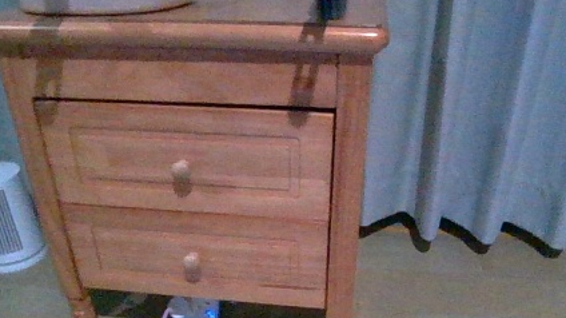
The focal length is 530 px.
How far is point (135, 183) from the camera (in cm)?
70.1
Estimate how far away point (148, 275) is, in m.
0.771
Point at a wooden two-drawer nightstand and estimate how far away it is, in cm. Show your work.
Location: (192, 135)
Opposite edges: (25, 164), (362, 171)
Span in pixels = √((362 - 25)² + (171 - 164)²) = 337 px
Physical span ≈ 44.5 cm
Distance = focal length · physical span / span in pixels = 530 · 44.5 / 337 = 70.0 cm
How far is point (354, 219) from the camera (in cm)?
68.1
